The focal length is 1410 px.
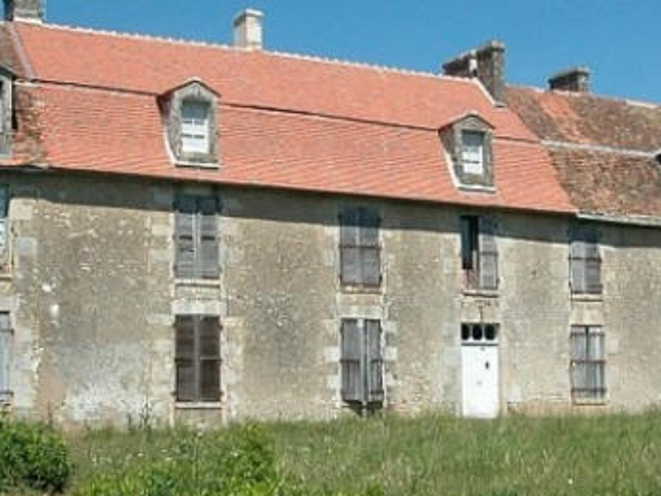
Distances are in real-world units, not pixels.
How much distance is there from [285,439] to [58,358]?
20.1 ft

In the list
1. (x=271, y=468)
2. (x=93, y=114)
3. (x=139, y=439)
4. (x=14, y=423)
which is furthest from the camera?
(x=93, y=114)

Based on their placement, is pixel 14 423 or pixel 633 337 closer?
pixel 14 423

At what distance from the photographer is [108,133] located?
2830 cm

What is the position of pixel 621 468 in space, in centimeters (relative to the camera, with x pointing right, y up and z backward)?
(333, -252, -1612)

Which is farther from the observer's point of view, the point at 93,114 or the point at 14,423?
the point at 93,114

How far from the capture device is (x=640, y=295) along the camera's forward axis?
33.7 metres

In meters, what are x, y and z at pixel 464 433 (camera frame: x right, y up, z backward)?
(2.12, -2.94, -22.42)

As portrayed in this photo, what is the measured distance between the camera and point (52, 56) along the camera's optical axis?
29.7 meters

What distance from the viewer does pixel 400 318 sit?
30.7 m

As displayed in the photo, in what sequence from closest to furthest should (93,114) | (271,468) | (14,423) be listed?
(271,468) → (14,423) → (93,114)

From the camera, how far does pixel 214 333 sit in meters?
28.5

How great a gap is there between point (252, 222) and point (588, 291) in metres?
8.71

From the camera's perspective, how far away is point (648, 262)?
33.9 m

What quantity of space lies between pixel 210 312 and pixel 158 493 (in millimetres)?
14865

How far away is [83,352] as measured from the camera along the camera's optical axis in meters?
27.3

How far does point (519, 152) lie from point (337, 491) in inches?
824

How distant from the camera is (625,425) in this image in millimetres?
23047

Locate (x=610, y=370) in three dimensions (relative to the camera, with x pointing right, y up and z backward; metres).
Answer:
(6.56, -2.86, -32.97)

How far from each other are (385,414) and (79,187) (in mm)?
7988

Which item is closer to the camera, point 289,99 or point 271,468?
point 271,468

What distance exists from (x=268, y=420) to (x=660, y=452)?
39.7ft

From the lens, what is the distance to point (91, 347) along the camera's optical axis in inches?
1076
